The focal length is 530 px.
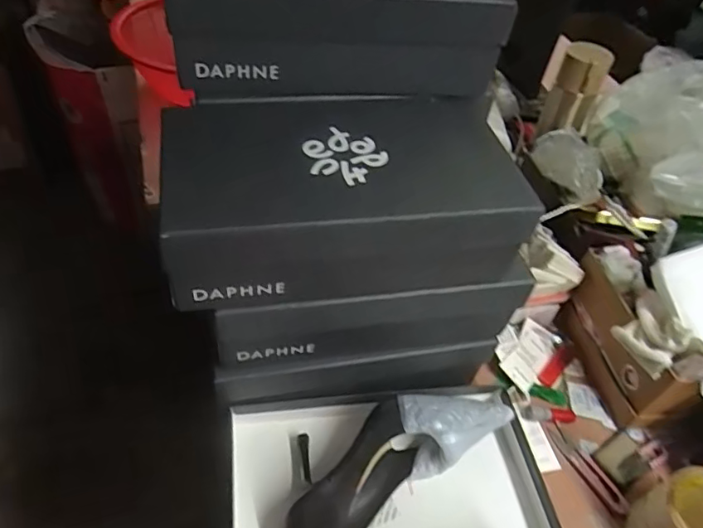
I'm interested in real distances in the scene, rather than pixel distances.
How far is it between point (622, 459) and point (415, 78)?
46.2cm

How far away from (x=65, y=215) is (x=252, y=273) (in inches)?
54.26

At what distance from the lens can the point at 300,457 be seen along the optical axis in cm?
56.0

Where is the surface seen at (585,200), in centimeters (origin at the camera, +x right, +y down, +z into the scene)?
(30.5, -8.3, 70.5)

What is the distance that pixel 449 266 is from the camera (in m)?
0.466

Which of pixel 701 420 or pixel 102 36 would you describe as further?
pixel 102 36

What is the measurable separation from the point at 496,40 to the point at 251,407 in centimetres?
42.9

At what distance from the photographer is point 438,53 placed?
49.0cm

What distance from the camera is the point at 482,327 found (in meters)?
0.548

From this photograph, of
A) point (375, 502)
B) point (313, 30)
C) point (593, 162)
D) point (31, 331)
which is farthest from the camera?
point (31, 331)

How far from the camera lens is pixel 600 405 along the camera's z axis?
638mm

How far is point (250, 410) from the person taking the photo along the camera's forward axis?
21.72 inches

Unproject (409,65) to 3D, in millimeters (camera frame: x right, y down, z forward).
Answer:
(53, -185, 493)

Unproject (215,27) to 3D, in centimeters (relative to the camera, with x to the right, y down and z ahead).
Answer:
(-11.3, -19.5, 43.2)

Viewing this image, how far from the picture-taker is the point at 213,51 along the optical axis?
1.485 feet

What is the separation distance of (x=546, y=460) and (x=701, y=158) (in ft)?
1.311

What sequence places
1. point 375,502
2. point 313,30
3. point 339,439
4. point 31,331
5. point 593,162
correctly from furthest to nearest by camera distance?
point 31,331 → point 593,162 → point 339,439 → point 375,502 → point 313,30

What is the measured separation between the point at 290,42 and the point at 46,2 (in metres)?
1.349

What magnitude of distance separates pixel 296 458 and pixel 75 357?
3.344 feet

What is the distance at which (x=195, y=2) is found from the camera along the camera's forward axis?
425 millimetres

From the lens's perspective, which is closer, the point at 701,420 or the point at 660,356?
the point at 660,356

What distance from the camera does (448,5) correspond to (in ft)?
1.522
